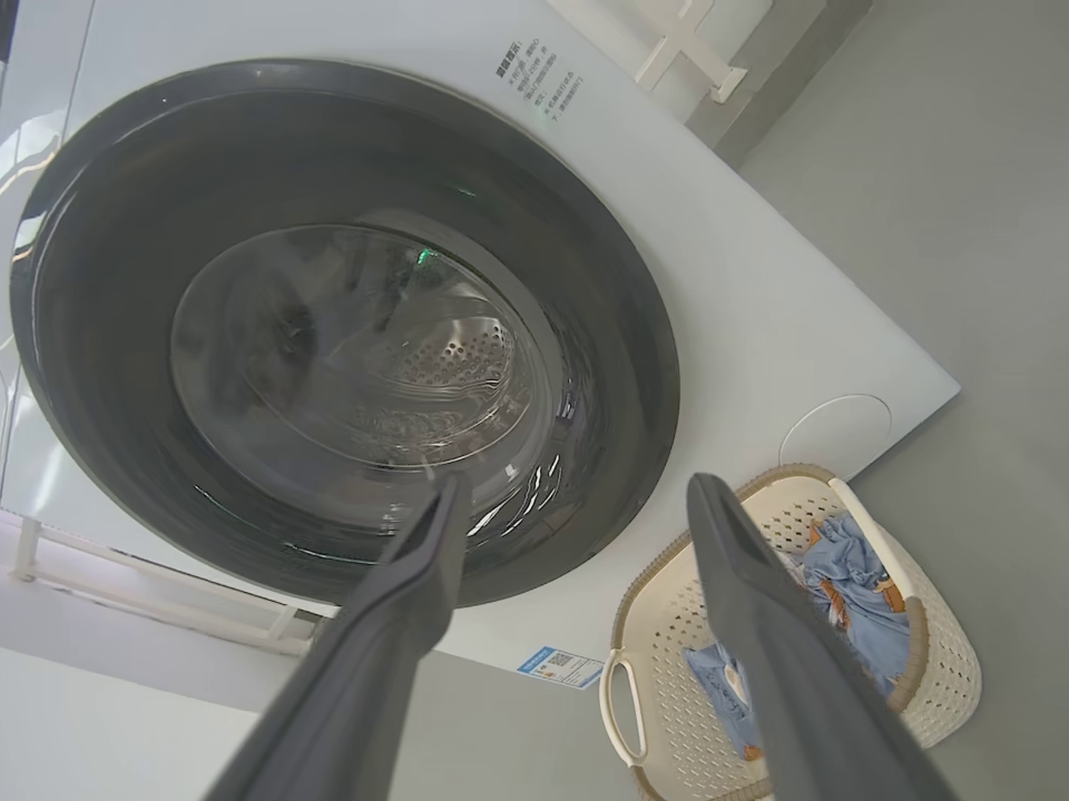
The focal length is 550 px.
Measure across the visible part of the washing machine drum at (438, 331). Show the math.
Real size: about 44.5 cm
Edges: (14, 328), (670, 334)
Size in pixels = sqrt((670 - 14)^2 + (334 - 328)^2) = 656 px
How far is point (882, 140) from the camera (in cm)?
78.9
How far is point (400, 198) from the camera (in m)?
0.34
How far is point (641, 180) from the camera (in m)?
0.37
